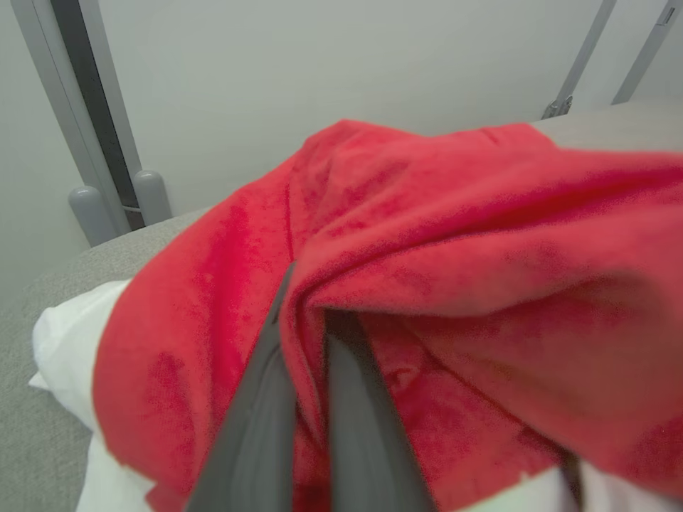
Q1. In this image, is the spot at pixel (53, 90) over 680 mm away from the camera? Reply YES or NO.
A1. NO

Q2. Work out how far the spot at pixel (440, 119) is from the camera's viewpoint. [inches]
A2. 29.2 in

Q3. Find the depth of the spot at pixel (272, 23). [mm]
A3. 430 mm

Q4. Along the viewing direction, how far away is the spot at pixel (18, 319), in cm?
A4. 18.0 cm

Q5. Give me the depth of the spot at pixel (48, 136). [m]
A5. 0.359 m

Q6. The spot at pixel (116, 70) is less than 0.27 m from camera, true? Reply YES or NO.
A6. NO

